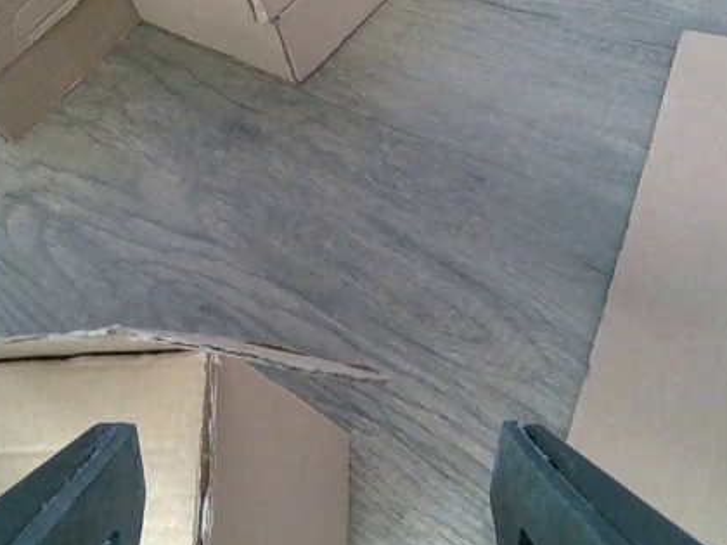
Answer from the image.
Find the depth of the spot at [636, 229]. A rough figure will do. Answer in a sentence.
The camera is separated from the spot at [636, 229] by 392 mm.
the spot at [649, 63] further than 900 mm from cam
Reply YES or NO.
NO
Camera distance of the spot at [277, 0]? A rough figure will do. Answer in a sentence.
The photo places the spot at [277, 0] at a depth of 438 mm.
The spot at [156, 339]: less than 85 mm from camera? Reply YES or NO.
NO
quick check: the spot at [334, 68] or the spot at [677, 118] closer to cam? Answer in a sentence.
Of the spot at [334, 68] and the spot at [677, 118], the lower depth value goes to the spot at [677, 118].
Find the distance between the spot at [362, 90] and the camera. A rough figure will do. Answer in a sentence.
Measured from the camera, the spot at [362, 90] is 484 mm away.
